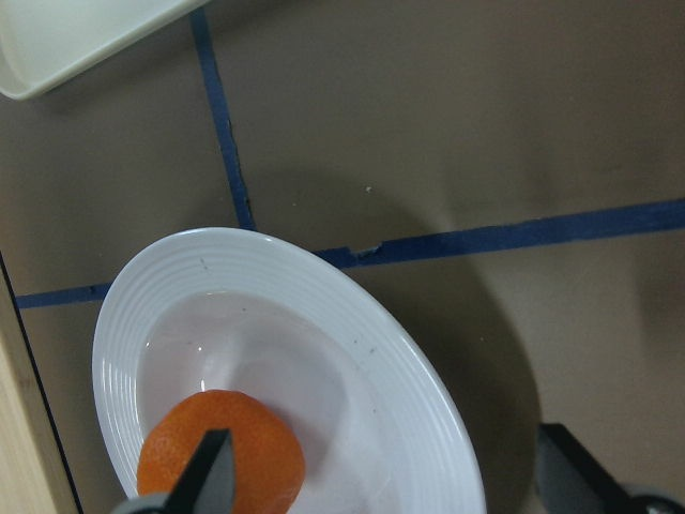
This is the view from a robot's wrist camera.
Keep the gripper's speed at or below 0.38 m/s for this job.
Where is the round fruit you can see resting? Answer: The orange fruit is resting on the white plate.
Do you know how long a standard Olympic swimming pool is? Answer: 50 metres
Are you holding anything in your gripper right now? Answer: No, your gripper's dark fingers are apart and not holding anything.
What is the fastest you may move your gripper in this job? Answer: 0.38 m/s
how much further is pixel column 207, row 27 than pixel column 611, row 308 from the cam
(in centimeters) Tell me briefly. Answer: Something like 5.4 cm.
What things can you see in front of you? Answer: There is an orange fruit, a white plate, part of a white tray, a light wooden edge, blue tape lines on a brown surface, and dark gripper fingers.
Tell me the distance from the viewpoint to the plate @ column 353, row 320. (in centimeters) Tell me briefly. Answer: Estimated at 19.2 cm.
